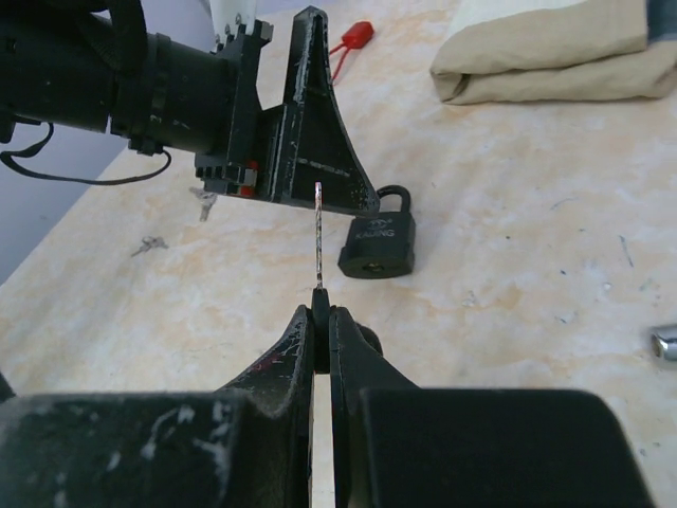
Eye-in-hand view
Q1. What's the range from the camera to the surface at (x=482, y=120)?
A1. 0.379 m or so.

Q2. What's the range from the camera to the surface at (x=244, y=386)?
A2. 0.077 m or so.

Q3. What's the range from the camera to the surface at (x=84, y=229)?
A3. 0.602 m or so.

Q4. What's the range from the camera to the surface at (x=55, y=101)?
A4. 0.191 m or so.

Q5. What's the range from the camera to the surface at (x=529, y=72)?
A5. 0.349 m or so.

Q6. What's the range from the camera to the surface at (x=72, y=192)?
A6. 0.718 m or so.

